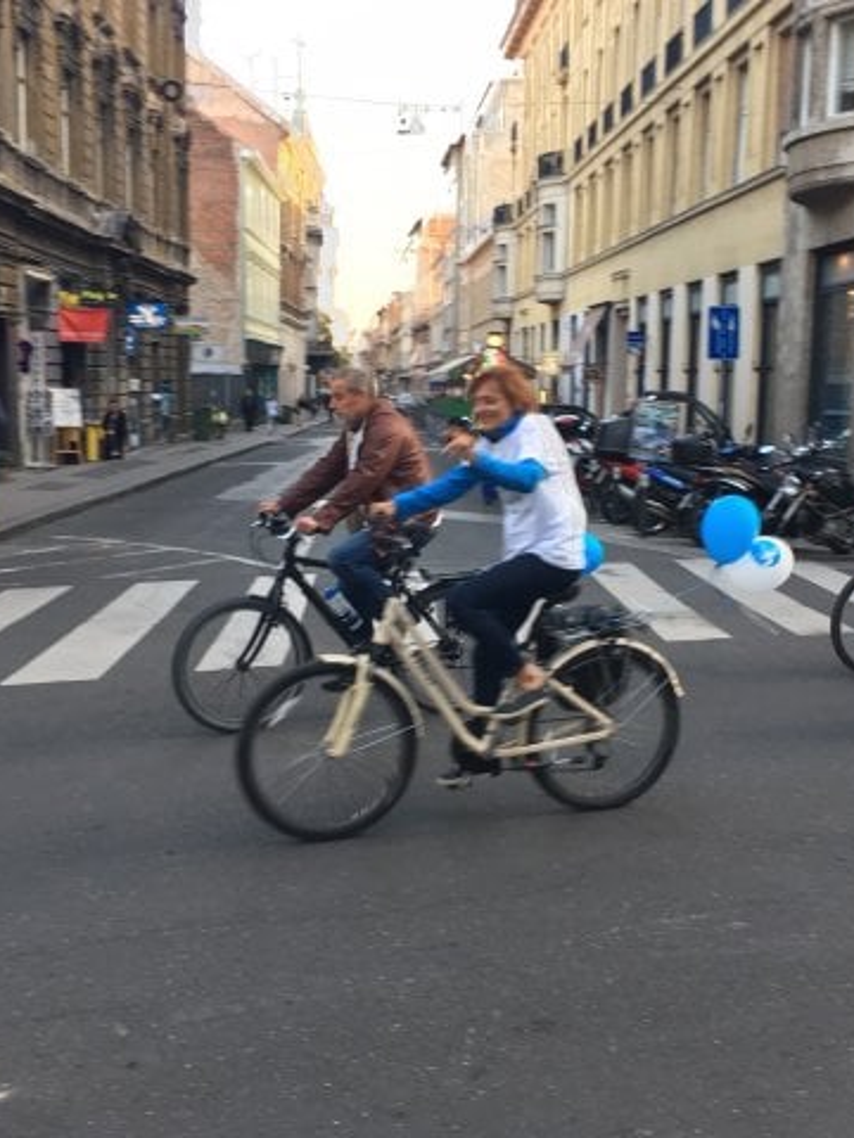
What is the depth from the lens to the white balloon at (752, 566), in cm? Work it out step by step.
Edge pixels: (718, 566), (794, 566)
Physical size parallel to the image plane ≈ 36.7 cm
Size in the image = 794 - 718 = 76 px
Focal length ≈ 1340 px
Depth = focal length × physical size / size in the image = 1340 × 36.7 / 76 = 647.1 cm
